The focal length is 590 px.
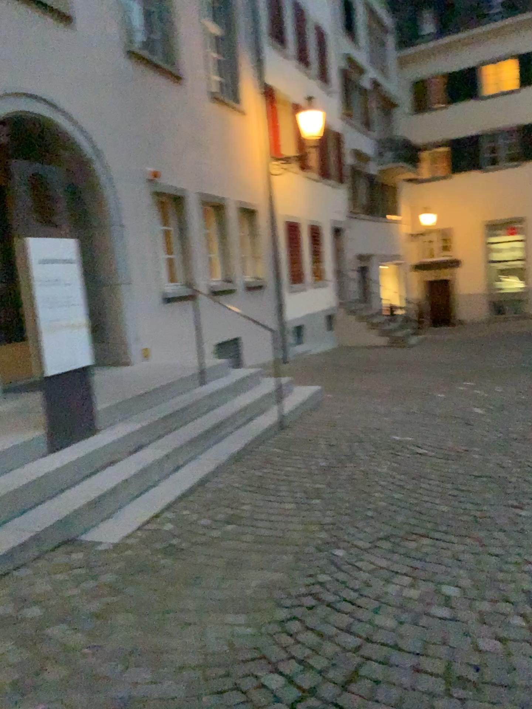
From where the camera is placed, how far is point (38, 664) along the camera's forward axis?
87.4 inches

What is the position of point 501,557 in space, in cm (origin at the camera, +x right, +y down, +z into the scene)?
(124, 110, 309)

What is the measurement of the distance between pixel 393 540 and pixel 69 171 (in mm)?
3456

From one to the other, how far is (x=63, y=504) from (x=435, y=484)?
2504 millimetres

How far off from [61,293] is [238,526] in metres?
2.07

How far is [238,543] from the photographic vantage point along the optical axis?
3.34 metres

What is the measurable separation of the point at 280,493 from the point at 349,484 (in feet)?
1.70

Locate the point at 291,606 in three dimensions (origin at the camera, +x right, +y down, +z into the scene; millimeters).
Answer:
(117, 1165, 2645)

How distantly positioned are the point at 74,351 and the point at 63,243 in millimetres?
793

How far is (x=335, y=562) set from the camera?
3068 mm

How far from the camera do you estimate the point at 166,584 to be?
2871 mm

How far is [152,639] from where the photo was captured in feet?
7.89

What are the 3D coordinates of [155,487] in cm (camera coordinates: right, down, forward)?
(-77, 99, 415)

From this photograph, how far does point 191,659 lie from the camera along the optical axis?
7.46ft

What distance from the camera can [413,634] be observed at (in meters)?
2.41

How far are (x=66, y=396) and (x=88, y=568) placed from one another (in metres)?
1.50

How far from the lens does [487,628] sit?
2.44m

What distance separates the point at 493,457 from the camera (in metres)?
4.73
